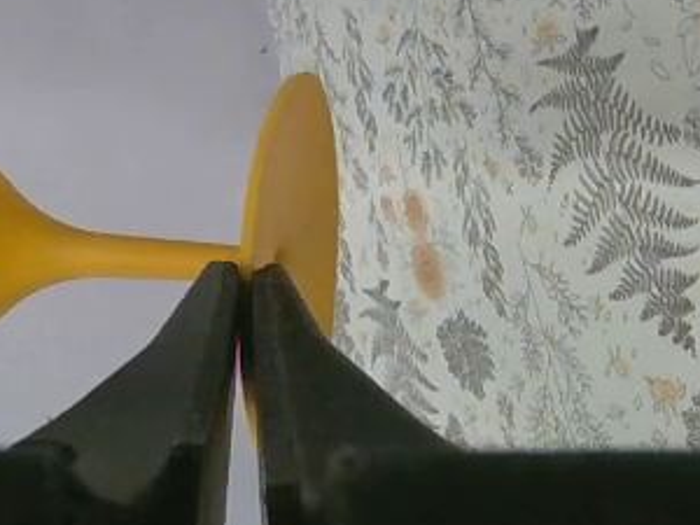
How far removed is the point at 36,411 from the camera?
28.25 inches

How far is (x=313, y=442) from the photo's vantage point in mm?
78

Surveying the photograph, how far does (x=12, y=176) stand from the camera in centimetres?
69.5

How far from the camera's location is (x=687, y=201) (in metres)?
0.41

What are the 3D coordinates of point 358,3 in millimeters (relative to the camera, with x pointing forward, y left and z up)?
(619, -6, 180)

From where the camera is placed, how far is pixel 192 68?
0.75 meters

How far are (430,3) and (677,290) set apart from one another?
0.22 m

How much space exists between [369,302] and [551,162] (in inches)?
10.72

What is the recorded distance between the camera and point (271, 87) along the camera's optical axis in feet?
2.58

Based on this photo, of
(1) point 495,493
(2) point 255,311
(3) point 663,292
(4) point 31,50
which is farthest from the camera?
(4) point 31,50

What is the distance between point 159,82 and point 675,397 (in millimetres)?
475

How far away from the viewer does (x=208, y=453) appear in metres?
0.07

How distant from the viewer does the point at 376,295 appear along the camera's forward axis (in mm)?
711

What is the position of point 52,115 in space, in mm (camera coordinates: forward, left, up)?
(704, 239, 118)

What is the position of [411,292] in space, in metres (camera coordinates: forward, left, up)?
(0.659, -0.043, -0.020)

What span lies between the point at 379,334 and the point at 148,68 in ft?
0.94

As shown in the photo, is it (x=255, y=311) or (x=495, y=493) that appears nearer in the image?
(x=495, y=493)

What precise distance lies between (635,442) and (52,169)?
1.545 ft

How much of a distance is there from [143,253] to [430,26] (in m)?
0.41

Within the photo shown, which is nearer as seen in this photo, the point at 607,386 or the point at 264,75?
the point at 607,386

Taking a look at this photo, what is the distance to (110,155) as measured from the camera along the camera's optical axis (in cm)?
72.8

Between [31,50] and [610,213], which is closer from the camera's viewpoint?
[610,213]

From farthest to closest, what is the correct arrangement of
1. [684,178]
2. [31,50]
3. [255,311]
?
[31,50] > [684,178] > [255,311]
